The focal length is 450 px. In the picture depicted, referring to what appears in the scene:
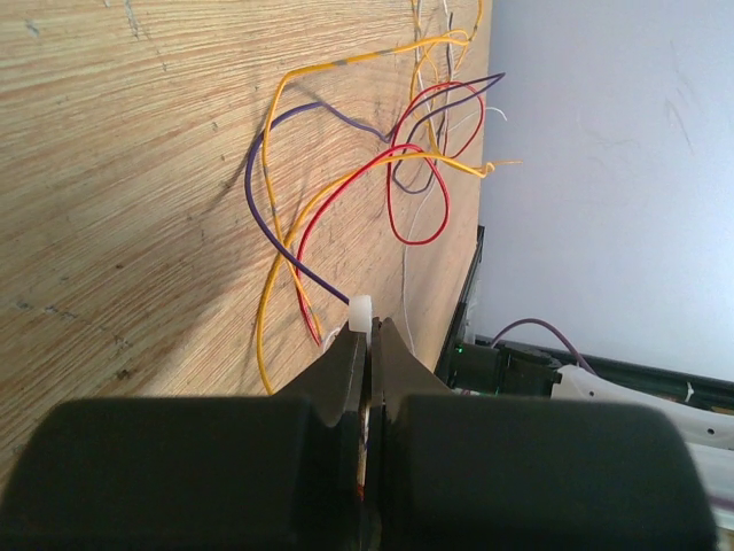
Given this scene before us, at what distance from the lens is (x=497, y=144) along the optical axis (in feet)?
2.43

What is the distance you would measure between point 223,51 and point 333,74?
7.3 centimetres

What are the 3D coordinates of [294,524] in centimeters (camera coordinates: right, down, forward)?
(-0.6, 1.9, 3.5)

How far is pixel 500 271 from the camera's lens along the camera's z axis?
884mm

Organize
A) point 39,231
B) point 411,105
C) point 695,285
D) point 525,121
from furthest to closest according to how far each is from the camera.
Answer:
1. point 695,285
2. point 525,121
3. point 411,105
4. point 39,231

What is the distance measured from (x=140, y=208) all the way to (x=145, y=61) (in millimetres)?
34

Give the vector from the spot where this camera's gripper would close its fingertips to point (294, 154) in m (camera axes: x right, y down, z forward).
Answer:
(-0.022, -0.064, 0.021)

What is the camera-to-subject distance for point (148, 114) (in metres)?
0.11

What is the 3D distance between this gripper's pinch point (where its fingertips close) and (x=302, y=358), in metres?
0.06

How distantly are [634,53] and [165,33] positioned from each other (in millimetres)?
700

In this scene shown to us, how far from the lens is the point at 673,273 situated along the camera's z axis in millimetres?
766

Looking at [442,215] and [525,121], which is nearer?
[442,215]

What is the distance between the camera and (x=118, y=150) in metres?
0.10

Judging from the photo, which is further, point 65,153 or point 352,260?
point 352,260

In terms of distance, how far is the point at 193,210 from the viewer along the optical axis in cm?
12.4

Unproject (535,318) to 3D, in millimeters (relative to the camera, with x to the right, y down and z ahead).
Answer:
(342, 85, 915)

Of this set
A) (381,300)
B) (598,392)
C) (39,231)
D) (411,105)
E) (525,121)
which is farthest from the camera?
(525,121)

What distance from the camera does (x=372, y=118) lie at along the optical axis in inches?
9.47

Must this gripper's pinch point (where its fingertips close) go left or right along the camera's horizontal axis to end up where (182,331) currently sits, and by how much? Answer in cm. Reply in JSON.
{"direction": "left", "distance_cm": 4.6}

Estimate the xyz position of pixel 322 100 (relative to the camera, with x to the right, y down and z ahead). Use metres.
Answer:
(-0.019, -0.073, 0.186)

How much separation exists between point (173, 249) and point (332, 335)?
12.3 cm

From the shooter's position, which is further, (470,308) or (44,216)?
(470,308)

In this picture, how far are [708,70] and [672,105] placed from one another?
5.3 centimetres

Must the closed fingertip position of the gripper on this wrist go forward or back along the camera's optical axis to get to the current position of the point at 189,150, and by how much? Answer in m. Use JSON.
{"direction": "back", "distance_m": 0.030}

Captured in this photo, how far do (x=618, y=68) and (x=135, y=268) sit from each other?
72.3cm

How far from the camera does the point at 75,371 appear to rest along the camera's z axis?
97mm

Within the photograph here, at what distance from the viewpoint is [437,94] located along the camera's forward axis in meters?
0.37
